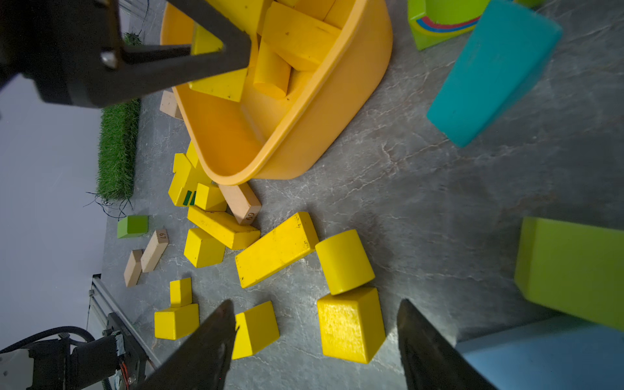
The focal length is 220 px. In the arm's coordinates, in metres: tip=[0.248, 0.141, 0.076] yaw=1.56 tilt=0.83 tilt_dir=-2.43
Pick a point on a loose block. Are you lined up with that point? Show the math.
Loose block: pixel (351, 324)
Going straight down, the gripper lands at: (354, 291)
Gap right in the picture: about -0.001 m
Gap up in the picture: about -0.016 m
Picture right, in the arm's axes = (cos(yaw), sin(yaw)) = (cos(1.56), sin(1.56)) = (0.011, 1.000)
Picture up, in the arm's axes = (-sin(yaw), cos(yaw)) = (-1.000, 0.011)
Move = gap right * picture right + gap up * picture up = -0.001 * (0.011, 1.000) + (-0.016) * (-1.000, 0.011) = (0.016, -0.001) m
New position = tip + move = (0.248, 0.141) + (0.016, -0.001) = (0.264, 0.140) m
Length of the move = sqrt(0.016^2 + (-0.001)^2) = 0.016 m
Lined up (within 0.02 m)? 0.016 < 0.02, so yes
